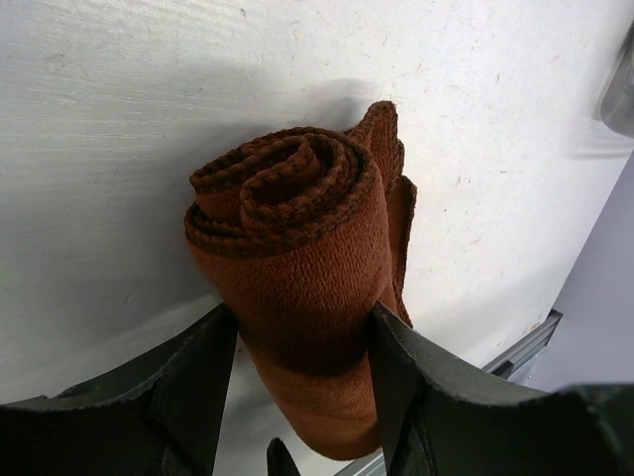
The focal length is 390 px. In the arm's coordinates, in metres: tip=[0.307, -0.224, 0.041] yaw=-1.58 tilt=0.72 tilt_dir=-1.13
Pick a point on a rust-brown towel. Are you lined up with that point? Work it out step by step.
Rust-brown towel: at (298, 222)
Going straight down, the gripper lands at: (302, 304)
Error right in the image ≈ -0.014 m
Error up in the image ≈ 0.049 m
Image right, in the arm's axes = (cos(yaw), sin(yaw)) = (cos(-1.58), sin(-1.58)) = (-0.009, -1.000)
Image up, in the arm's axes = (-sin(yaw), cos(yaw)) = (1.000, -0.009)
Move = error right × image right + error up × image up = -0.014 × (-0.009, -1.000) + 0.049 × (1.000, -0.009) = (0.049, 0.014) m
Goal = tip + move = (0.307, -0.224) + (0.049, 0.014) = (0.356, -0.210) m
Distance to move = √(0.049² + 0.014²) = 0.051 m
Lined up (within 0.02 m)? 0.051 ≥ 0.02, so no
